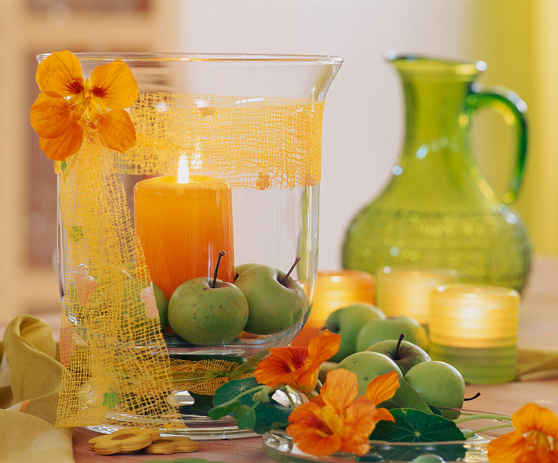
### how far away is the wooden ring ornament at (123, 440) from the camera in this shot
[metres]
0.640 m

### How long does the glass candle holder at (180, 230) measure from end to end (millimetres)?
256 mm

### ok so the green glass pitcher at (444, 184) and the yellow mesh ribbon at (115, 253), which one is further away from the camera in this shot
the green glass pitcher

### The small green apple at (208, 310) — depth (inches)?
25.1 in

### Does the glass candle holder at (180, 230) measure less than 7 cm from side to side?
nope

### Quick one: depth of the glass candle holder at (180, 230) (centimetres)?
66.3 cm

